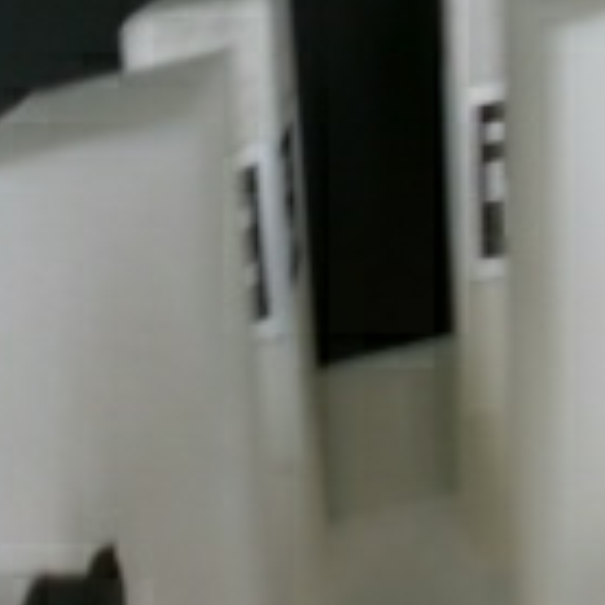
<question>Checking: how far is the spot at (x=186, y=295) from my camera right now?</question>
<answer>about 91 mm</answer>
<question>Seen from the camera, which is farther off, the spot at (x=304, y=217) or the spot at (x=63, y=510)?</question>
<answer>the spot at (x=304, y=217)</answer>
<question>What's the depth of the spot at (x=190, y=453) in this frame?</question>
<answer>about 95 mm</answer>
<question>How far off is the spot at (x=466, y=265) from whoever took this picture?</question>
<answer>about 164 mm</answer>
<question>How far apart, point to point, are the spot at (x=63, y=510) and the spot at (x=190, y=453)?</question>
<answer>about 17 mm</answer>
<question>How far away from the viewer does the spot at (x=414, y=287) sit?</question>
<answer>about 183 mm</answer>
